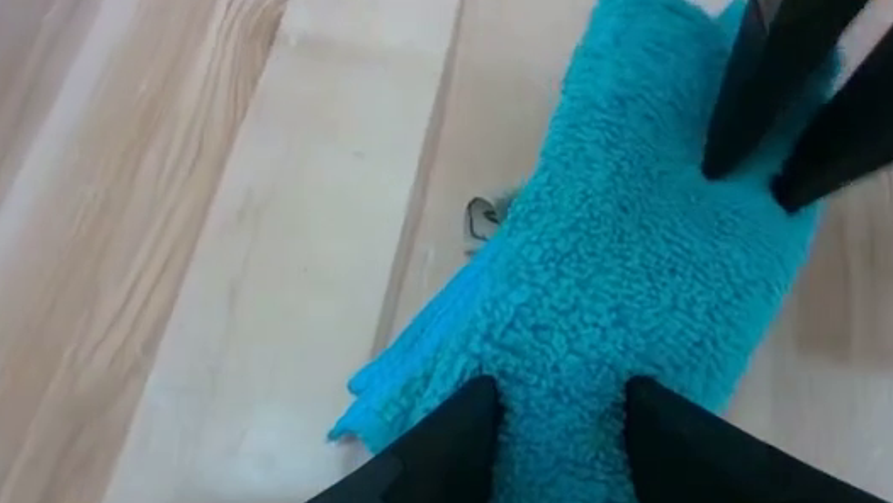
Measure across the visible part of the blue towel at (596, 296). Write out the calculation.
Real size ≈ 5.6 cm
Edge pixels: (488, 243), (742, 369)
Size in the image = √((742 − 488)² + (369 − 243)²) = 284 px
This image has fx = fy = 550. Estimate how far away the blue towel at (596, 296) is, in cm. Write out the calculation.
Distance from the camera = focal length × real size / size in the image = 550 × 5.6 / 284 = 10.8 cm
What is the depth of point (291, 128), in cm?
11.2
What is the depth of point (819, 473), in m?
0.066
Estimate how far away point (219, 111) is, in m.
0.112
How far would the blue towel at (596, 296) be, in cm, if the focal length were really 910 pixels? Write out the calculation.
Distance from the camera = focal length × real size / size in the image = 910 × 5.6 / 284 = 17.9 cm
